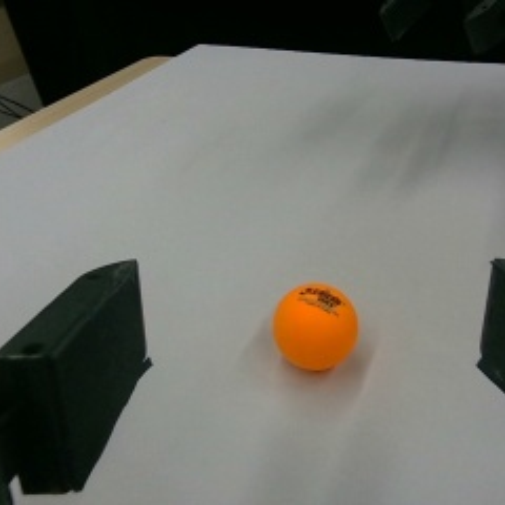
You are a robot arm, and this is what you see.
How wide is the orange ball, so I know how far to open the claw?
3.7 centimetres
